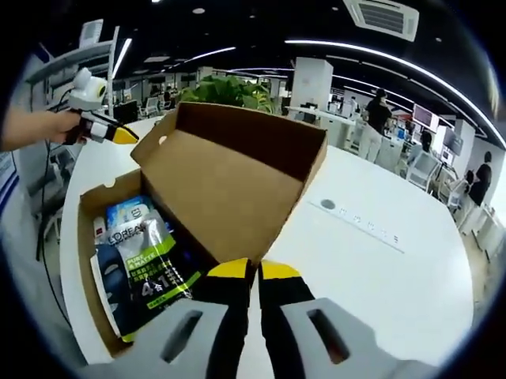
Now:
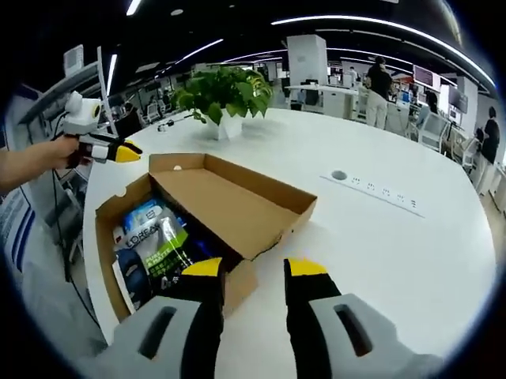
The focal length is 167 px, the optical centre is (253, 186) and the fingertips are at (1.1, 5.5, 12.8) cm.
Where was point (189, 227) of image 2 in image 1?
[176, 234]
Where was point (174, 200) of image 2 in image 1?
[164, 203]
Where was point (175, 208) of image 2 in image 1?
[163, 212]
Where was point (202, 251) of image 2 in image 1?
[188, 263]
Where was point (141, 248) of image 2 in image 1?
[123, 247]
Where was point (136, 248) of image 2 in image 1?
[118, 246]
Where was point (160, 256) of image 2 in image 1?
[143, 259]
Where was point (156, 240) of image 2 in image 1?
[141, 242]
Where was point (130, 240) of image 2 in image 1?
[113, 236]
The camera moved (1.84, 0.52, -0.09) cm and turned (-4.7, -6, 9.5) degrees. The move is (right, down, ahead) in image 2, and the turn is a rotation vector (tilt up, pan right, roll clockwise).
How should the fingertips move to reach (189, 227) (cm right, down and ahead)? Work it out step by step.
In image 1: (176, 234)
Lens distortion: too large to triangulate
Depth by eye ≈ 20.7 cm
Right of the camera ≈ -8.6 cm
Down from the camera ≈ 5.4 cm
Offset = (right, down, depth) - fingertips = (-8.6, 5.4, 20.7) - (1.1, 5.5, 12.8) = (-9.7, -0.1, 7.9) cm
Between the fingers? no
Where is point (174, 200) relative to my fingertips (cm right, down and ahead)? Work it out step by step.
In image 1: (164, 203)
Lens distortion: too large to triangulate
Depth by eye ≈ 22.6 cm
Right of the camera ≈ -11.7 cm
Down from the camera ≈ 1.9 cm
Offset = (right, down, depth) - fingertips = (-11.7, 1.9, 22.6) - (1.1, 5.5, 12.8) = (-12.8, -3.6, 9.8) cm
Between the fingers? no
